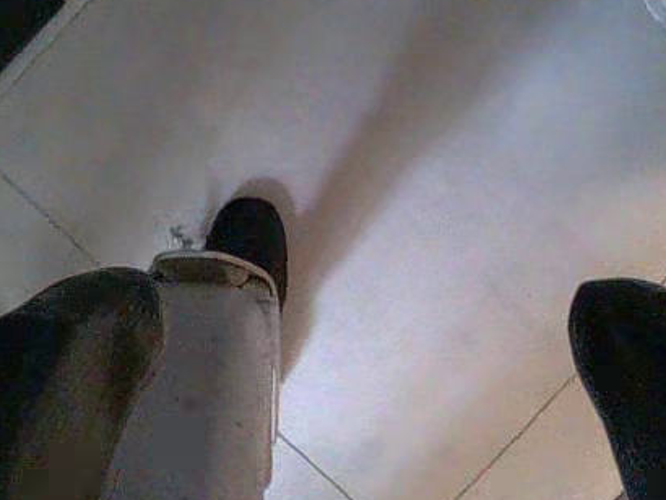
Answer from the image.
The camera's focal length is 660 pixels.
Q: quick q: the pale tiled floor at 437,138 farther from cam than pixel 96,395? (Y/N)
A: Y
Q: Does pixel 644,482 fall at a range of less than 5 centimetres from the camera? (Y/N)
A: N
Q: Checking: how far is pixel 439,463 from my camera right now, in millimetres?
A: Roughly 640 millimetres from the viewpoint.
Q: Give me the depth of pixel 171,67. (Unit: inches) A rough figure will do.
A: About 23 inches from the camera.
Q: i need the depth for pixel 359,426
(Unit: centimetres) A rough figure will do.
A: Roughly 63 centimetres.
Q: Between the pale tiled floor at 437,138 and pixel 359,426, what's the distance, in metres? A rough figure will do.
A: Roughly 0.28 metres in a straight line.
